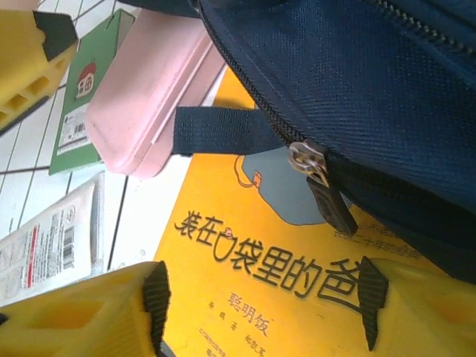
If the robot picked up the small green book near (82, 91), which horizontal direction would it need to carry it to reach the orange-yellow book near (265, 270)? right
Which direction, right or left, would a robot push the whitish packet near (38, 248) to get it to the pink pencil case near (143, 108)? right
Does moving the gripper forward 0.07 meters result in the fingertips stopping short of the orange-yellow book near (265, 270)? no
